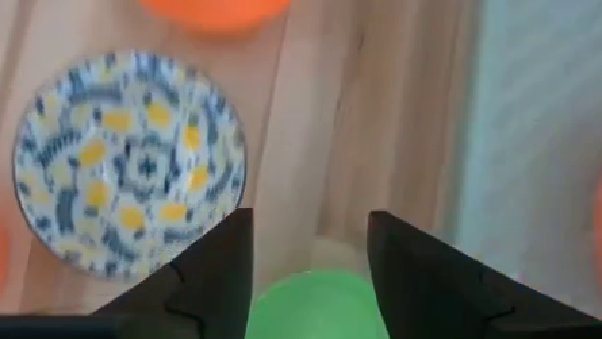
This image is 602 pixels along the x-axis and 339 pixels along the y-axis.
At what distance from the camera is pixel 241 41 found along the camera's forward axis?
0.289 metres

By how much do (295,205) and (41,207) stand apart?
15.3 centimetres

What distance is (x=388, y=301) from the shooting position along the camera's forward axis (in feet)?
0.305

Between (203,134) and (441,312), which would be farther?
(203,134)

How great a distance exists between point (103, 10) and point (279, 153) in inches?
5.90

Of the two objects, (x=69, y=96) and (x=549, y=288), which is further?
(x=549, y=288)

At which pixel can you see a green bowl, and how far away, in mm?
(315, 331), 287 mm

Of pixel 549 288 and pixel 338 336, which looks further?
pixel 549 288

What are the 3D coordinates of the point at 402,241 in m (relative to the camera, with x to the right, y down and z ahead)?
(0.020, 0.014, 0.088)

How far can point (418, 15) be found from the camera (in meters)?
0.310

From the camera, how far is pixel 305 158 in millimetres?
292

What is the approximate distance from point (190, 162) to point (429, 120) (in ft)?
0.544

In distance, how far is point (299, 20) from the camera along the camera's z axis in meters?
0.296

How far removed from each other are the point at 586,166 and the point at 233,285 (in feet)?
1.085

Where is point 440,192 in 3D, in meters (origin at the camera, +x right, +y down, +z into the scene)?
(0.095, 0.015, 0.307)

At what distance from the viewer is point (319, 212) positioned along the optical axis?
29.3 cm

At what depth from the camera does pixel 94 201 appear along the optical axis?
0.261m

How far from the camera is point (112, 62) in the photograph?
9.44 inches
